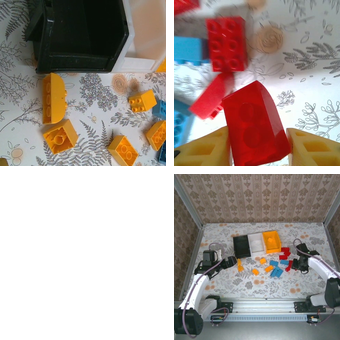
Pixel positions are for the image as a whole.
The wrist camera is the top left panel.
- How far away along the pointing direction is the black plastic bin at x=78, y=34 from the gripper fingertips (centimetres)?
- The gripper's remaining advance to be level with the black plastic bin at x=78, y=34 is 22.9 centimeters.
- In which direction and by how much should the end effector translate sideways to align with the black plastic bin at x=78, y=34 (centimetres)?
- The left-right offset of the black plastic bin at x=78, y=34 with respect to the end effector is 1.9 centimeters to the left.
